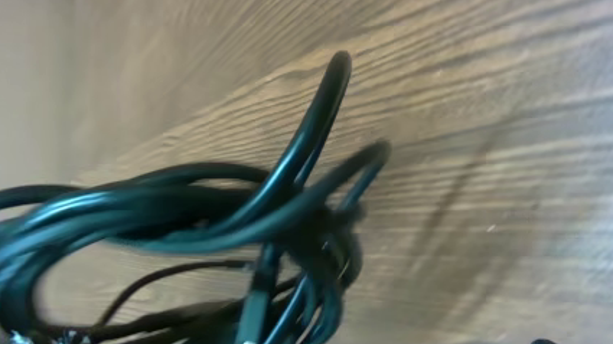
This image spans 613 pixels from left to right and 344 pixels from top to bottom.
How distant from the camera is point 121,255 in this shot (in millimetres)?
561

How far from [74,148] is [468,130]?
0.770 meters

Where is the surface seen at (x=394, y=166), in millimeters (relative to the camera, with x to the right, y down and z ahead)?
(45, -3, 240)

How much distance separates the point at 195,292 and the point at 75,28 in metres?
0.710

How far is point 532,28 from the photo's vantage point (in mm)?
190

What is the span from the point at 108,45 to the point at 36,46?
0.934 ft

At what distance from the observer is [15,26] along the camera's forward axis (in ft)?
2.772

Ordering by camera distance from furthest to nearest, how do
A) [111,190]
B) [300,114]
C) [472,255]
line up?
[300,114]
[472,255]
[111,190]

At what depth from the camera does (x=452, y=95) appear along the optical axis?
0.216m

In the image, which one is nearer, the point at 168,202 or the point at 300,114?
the point at 168,202

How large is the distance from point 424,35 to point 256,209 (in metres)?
0.149

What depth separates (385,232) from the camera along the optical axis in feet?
0.787

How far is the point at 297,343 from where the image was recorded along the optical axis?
16.3 cm

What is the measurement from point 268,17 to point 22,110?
2.292 feet

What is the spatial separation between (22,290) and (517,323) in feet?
0.566

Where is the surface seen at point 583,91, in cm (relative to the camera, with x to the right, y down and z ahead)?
(10.1, -2.9, 17.2)

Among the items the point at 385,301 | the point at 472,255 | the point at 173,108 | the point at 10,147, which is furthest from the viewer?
the point at 10,147

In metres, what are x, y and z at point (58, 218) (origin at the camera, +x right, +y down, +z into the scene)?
(-0.063, 0.012, 0.117)

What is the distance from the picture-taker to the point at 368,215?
250 millimetres

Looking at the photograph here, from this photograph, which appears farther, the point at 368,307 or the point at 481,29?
the point at 368,307

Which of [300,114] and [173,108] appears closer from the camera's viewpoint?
[300,114]

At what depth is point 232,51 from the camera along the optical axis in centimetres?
38.4

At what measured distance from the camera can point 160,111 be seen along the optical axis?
1.639ft
